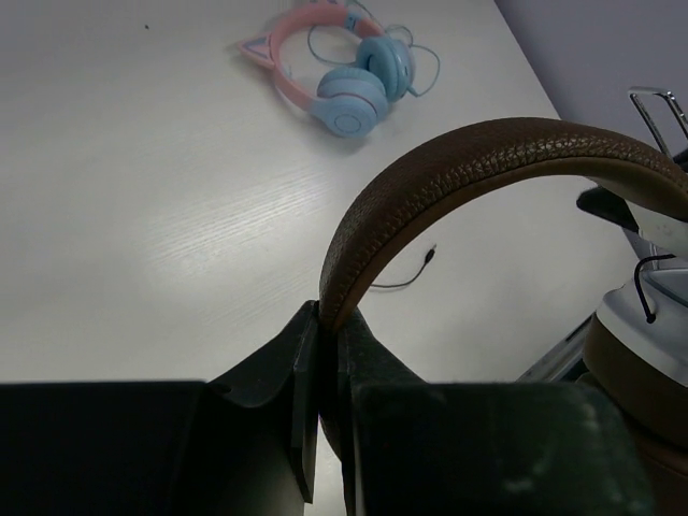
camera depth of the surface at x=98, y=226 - 42 centimeters.
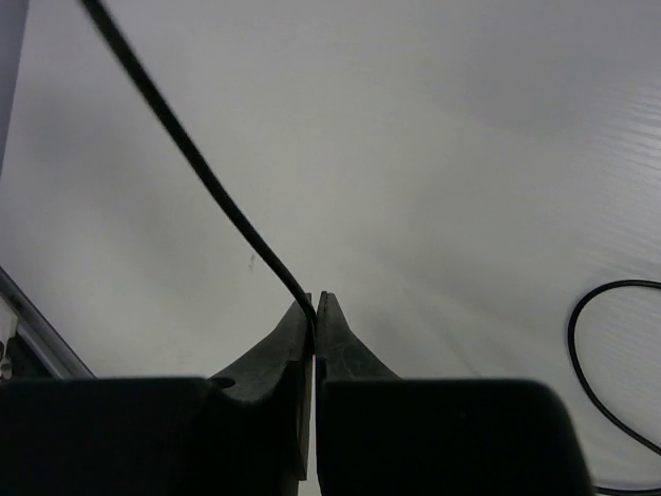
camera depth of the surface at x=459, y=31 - 20 centimeters.
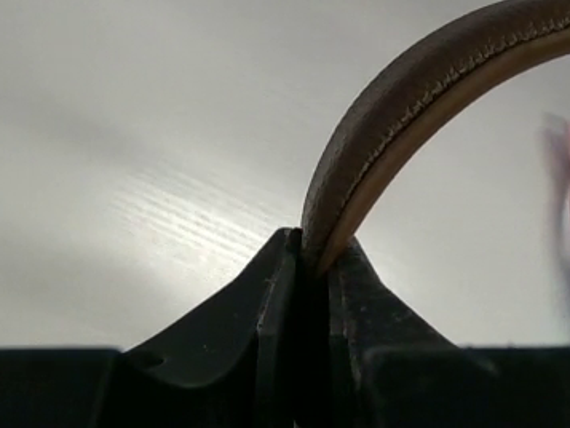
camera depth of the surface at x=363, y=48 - 44 centimeters.
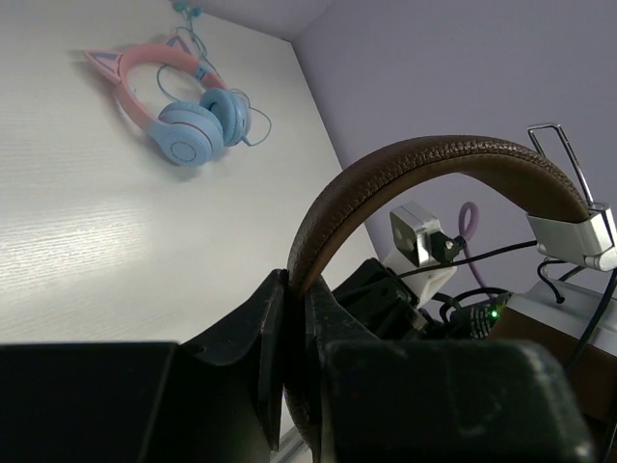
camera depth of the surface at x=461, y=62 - 69 centimeters.
